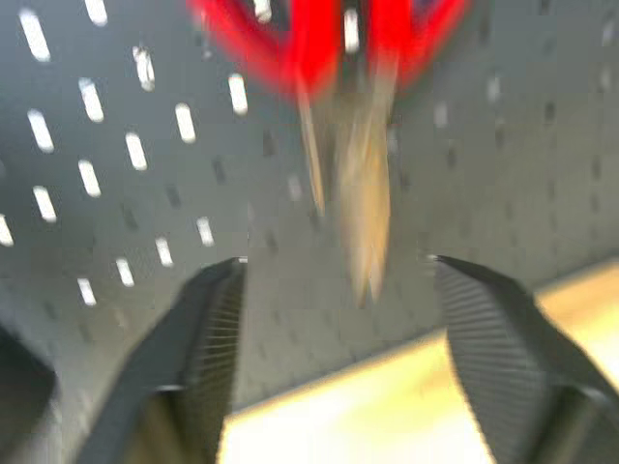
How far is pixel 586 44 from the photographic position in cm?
13.6

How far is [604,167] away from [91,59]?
209 millimetres

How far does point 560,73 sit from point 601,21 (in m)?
0.019

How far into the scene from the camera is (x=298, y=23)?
0.325 ft

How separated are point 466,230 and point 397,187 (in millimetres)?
46

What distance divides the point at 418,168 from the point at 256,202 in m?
0.065

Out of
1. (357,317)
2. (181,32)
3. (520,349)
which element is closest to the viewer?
(520,349)

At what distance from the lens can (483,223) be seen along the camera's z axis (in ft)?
0.576

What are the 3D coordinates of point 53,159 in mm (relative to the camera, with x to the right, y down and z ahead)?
(-90, -26, 133)

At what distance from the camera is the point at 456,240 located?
0.585 feet

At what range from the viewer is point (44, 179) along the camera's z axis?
13.6cm

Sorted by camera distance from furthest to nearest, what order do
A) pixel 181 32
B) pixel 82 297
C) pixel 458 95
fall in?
pixel 82 297 → pixel 458 95 → pixel 181 32

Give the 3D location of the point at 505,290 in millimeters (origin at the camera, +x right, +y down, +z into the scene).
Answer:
(40, 12, 77)

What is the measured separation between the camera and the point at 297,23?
0.099 metres

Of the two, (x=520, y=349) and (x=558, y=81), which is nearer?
(x=520, y=349)

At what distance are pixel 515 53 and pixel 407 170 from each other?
0.054m

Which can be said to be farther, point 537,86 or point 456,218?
point 456,218

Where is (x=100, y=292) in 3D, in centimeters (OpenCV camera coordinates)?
(-9.4, 2.7, 17.0)

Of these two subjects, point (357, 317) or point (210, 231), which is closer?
point (210, 231)

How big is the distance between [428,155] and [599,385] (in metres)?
0.104

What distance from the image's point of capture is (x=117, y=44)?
0.115 m

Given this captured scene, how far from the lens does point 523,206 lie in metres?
0.175

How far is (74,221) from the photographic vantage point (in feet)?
0.485
